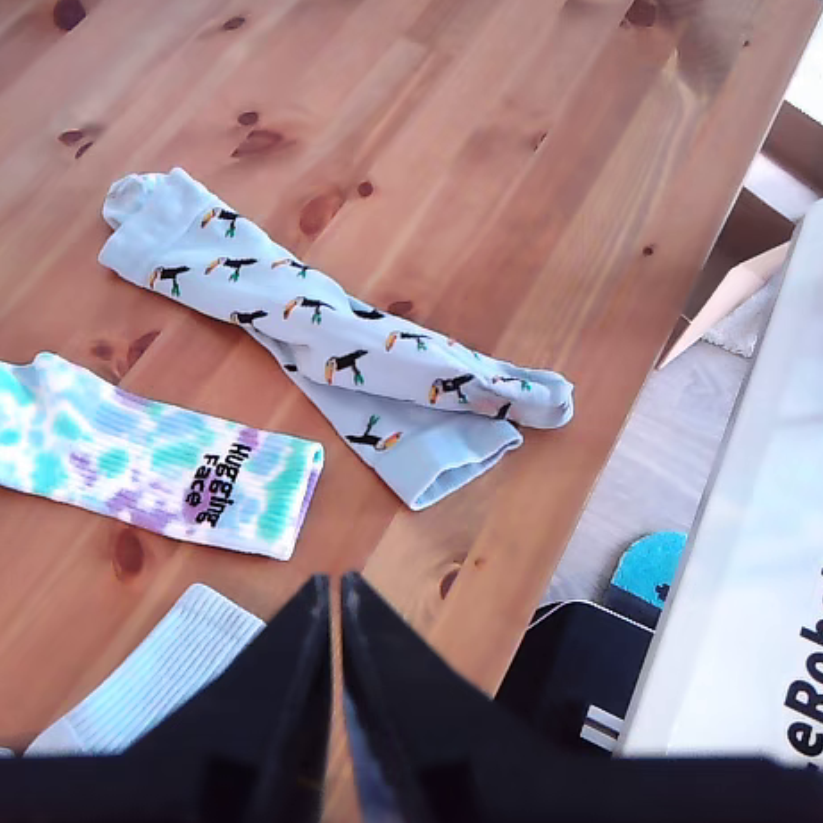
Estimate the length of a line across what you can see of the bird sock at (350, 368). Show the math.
Physical size ≈ 28.0 cm
Edges: (109, 237), (504, 452)
Size in pixels = √((504 - 109)² + (452 - 237)²) = 450 px
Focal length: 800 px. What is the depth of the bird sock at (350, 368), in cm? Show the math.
Distance from the camera = focal length · physical size / size in pixels = 800 · 28.0 / 450 = 49.8 cm
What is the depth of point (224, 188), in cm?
56.1
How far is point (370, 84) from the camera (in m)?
0.604
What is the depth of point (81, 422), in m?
0.470
